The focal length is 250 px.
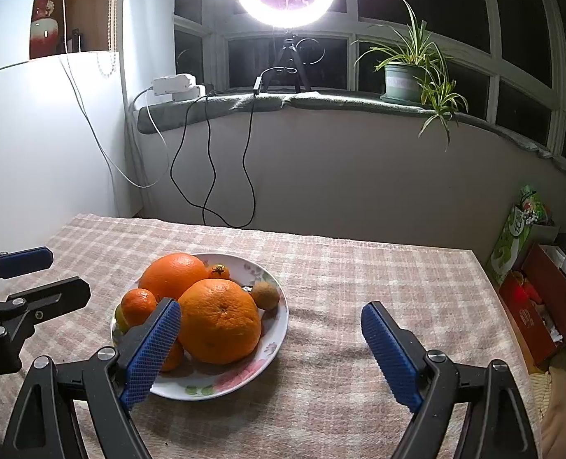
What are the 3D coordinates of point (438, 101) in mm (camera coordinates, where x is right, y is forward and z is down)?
(303, 376, -246)

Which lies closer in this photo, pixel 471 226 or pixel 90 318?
pixel 90 318

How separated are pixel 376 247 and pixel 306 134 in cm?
32.7

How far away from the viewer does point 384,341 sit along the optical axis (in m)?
0.09

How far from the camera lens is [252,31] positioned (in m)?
1.00

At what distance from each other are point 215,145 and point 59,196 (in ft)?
1.33

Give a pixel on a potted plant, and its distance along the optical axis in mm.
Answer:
(408, 77), 485 mm

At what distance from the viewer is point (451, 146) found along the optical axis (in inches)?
20.08

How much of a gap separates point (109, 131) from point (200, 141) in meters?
0.27

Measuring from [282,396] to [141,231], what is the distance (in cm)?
34.9

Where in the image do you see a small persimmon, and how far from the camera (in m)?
[219,271], 0.252 m

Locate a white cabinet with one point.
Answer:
(0, 138)

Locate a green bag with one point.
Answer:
[519,229]

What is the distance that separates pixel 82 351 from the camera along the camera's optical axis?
0.18 m

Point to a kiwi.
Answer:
[265,295]

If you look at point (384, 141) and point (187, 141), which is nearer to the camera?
point (384, 141)

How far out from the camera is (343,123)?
1.757ft

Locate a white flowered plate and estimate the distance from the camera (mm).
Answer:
[226, 381], 167 mm

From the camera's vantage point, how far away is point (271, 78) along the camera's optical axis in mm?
593

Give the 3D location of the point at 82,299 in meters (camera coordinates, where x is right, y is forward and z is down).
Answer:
(-0.113, 0.106, 0.040)

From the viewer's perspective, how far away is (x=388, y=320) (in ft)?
0.31

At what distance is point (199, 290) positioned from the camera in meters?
0.19

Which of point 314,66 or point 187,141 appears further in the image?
point 314,66
